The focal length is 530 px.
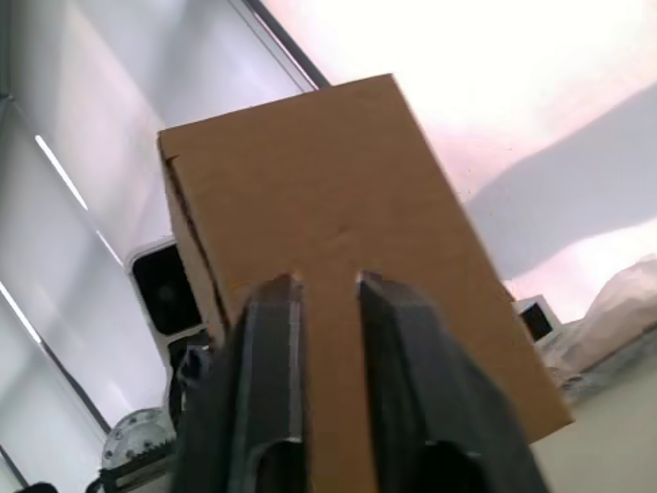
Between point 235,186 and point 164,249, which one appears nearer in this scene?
point 235,186

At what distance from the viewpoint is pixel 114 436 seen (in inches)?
11.64

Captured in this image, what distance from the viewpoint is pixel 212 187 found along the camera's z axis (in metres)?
0.12

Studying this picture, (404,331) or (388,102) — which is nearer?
(404,331)

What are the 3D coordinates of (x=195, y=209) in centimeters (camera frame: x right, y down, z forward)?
(-3.0, -0.8, 11.7)

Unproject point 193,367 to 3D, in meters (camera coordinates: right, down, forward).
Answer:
(-0.058, 0.051, 0.222)

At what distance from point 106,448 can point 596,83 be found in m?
0.87

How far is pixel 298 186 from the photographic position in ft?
0.40

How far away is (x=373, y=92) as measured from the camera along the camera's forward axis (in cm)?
13.6

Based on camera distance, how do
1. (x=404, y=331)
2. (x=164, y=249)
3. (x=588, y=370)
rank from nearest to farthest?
(x=404, y=331) → (x=164, y=249) → (x=588, y=370)

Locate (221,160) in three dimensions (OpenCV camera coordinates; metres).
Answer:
(-0.025, -0.020, 0.122)

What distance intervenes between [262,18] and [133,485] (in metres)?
1.07

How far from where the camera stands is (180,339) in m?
0.24

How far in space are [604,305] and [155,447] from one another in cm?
52.4

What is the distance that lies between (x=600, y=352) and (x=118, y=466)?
0.49 meters

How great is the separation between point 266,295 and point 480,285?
6.1 centimetres

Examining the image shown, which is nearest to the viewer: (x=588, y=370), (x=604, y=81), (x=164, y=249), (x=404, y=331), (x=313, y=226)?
(x=404, y=331)

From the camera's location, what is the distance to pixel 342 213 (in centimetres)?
12.2

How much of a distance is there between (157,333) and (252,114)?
144 millimetres

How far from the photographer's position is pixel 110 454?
28.9 centimetres

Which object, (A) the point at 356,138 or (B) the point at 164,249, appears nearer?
(A) the point at 356,138

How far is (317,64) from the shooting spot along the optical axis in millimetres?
1105

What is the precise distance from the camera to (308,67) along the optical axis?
1.12 metres
